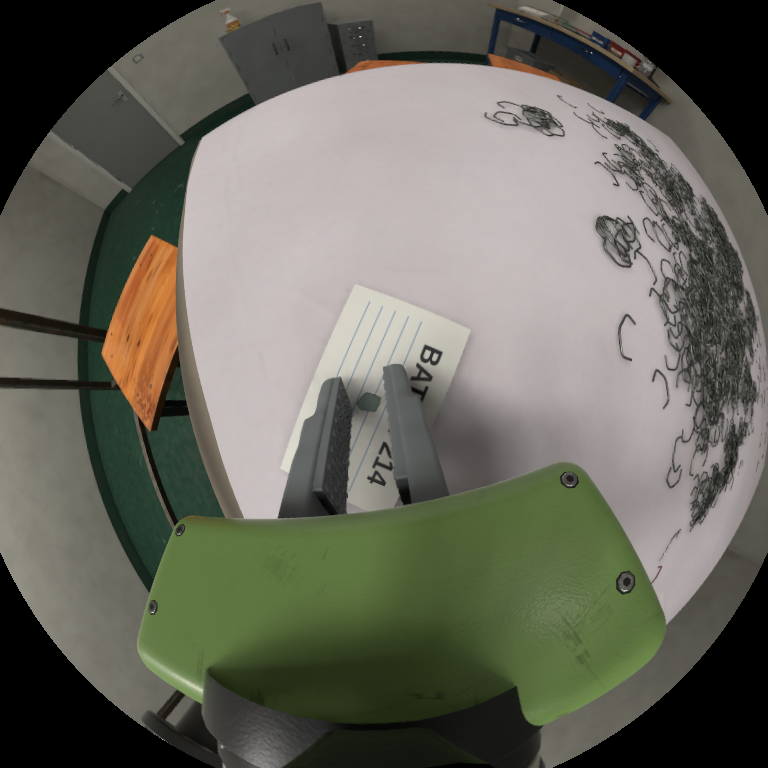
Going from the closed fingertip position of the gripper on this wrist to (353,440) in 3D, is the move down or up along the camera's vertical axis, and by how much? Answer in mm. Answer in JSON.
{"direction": "down", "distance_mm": 38}

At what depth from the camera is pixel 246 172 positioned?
16.2 centimetres

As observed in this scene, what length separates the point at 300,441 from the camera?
0.292 feet

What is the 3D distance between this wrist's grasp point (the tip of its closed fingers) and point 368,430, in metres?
0.03

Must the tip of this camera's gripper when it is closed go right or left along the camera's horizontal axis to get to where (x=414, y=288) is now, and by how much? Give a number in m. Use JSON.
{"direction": "right", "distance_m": 0.029}

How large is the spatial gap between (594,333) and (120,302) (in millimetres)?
771

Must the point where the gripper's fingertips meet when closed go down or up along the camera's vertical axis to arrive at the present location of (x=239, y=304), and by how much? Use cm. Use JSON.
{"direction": "up", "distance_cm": 5.3}

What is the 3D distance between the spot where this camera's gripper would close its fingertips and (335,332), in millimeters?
32

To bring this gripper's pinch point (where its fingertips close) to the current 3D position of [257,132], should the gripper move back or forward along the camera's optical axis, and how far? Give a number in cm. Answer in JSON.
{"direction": "forward", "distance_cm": 1.9}

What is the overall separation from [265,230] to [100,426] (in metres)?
2.37

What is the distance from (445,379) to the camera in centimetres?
14.3

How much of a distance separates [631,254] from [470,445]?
24.5 cm

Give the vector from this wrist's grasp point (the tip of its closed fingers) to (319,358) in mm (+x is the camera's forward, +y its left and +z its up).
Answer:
(5, 30, 11)

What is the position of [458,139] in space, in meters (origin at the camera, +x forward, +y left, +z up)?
(0.148, -0.069, 0.226)

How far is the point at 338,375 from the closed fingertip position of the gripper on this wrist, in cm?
1.7

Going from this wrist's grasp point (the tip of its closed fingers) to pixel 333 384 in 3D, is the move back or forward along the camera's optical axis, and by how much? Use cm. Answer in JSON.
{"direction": "back", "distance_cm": 2.4}

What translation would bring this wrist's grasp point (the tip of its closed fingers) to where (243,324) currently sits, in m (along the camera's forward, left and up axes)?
(0.009, 0.089, 0.037)

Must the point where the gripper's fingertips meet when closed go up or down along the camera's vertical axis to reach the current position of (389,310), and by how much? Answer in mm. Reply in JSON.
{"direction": "up", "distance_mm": 39}

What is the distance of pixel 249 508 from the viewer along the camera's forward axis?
152 millimetres

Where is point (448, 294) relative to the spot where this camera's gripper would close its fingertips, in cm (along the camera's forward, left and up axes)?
(0.0, -5.0, 5.0)
